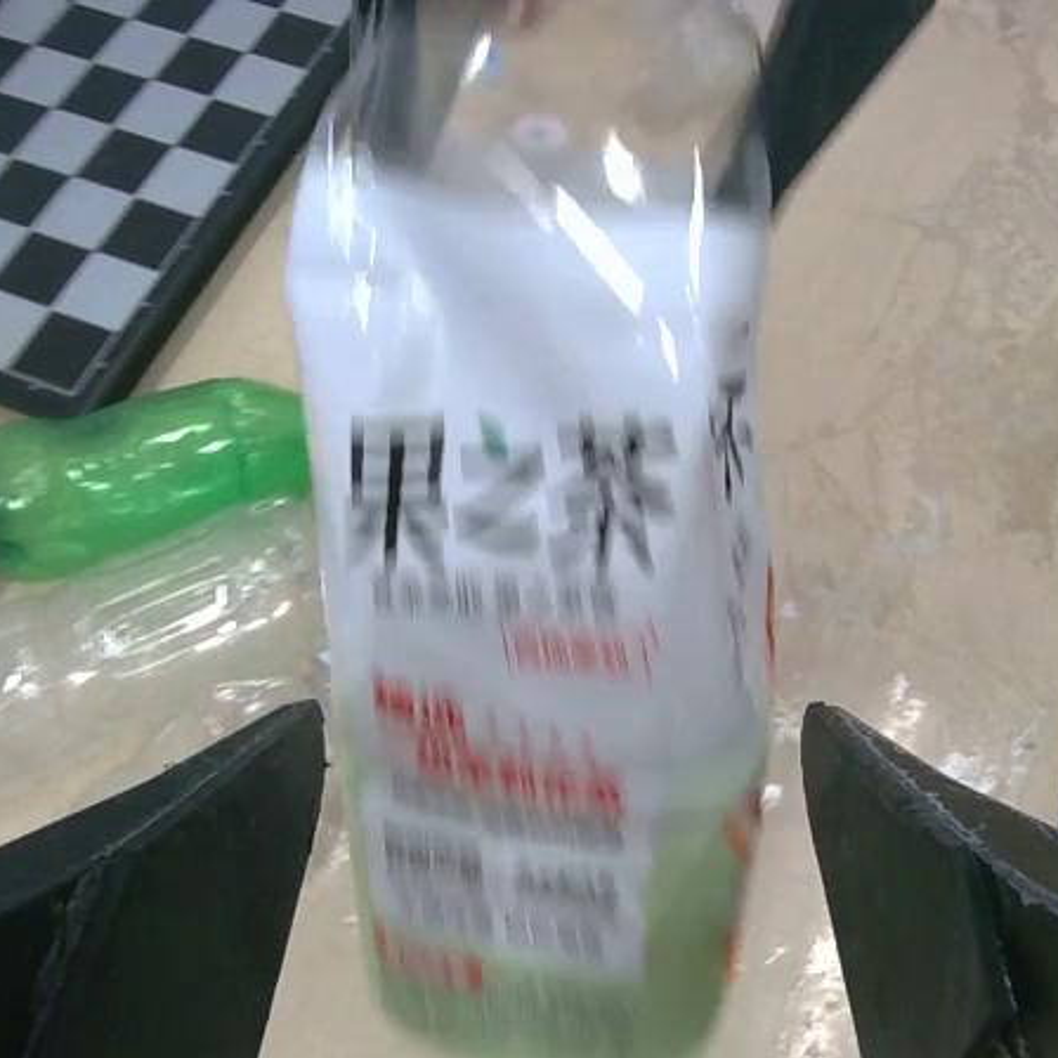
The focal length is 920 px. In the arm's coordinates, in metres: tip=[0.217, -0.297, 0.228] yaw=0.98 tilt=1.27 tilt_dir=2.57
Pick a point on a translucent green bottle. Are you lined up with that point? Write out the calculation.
Translucent green bottle: at (123, 473)
Where the gripper would land if lowered straight down: (559, 726)
Gap right in the picture ≈ -0.178 m
Gap up in the picture ≈ 0.137 m
Picture right, in the arm's axes = (cos(yaw), sin(yaw)) = (cos(0.98), sin(0.98)) = (0.557, 0.830)
Picture up, in the arm's axes = (-sin(yaw), cos(yaw)) = (-0.830, 0.557)
Move = gap right × picture right + gap up × picture up = -0.178 × (0.557, 0.830) + 0.137 × (-0.830, 0.557) = (-0.213, -0.071) m
New position = tip + move = (0.217, -0.297) + (-0.213, -0.071) = (0.004, -0.368) m
Distance to move = √((-0.213)² + (-0.071)²) = 0.225 m
Lined up (within 0.02 m)? 0.225 ≥ 0.02, so no
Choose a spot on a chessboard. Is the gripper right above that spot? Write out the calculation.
Chessboard: at (50, 187)
Where the gripper would land if lowered straight down: (559, 726)
Gap right in the picture ≈ -0.267 m
Gap up in the picture ≈ 0.313 m
Picture right, in the arm's axes = (cos(yaw), sin(yaw)) = (cos(0.98), sin(0.98)) = (0.557, 0.830)
Picture up, in the arm's axes = (-sin(yaw), cos(yaw)) = (-0.830, 0.557)
Move = gap right × picture right + gap up × picture up = -0.267 × (0.557, 0.830) + 0.313 × (-0.830, 0.557) = (-0.409, -0.047) m
New position = tip + move = (0.217, -0.297) + (-0.409, -0.047) = (-0.192, -0.344) m
Distance to move = √((-0.409)² + (-0.047)²) = 0.412 m
Lined up (within 0.02 m)? 0.412 ≥ 0.02, so no
